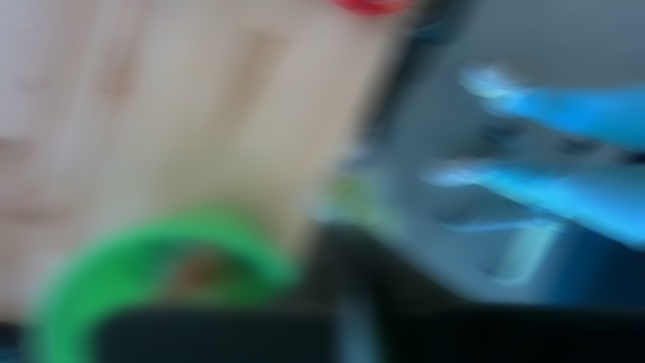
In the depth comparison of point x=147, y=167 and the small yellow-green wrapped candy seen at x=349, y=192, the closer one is the small yellow-green wrapped candy seen at x=349, y=192.
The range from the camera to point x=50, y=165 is 0.287 meters.
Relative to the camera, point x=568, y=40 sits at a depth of 1.225 meters.
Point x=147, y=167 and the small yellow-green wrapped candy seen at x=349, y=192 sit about 0.255 meters from each other.
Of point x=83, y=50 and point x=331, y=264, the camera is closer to point x=331, y=264.
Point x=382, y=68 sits 0.321 meters from the camera.
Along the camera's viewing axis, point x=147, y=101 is 0.289 meters out.
